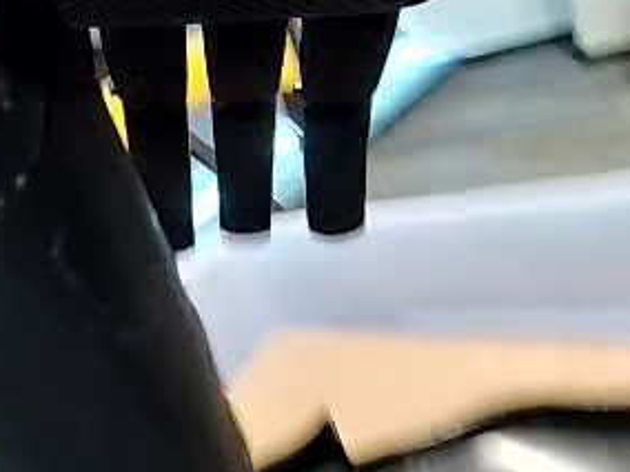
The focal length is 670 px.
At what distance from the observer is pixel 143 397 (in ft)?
0.212

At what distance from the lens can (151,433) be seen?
66mm

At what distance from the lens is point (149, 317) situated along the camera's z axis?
0.209 feet

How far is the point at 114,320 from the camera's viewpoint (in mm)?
60

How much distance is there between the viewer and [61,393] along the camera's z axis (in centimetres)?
6.0

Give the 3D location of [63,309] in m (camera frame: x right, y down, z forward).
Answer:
(-0.022, 0.006, 0.056)

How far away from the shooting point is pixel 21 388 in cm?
5.8

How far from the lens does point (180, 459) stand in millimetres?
70

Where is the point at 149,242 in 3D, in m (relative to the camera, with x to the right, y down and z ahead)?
(-0.016, 0.001, 0.064)

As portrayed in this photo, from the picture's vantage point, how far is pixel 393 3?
3.17 inches

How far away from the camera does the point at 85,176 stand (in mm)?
56
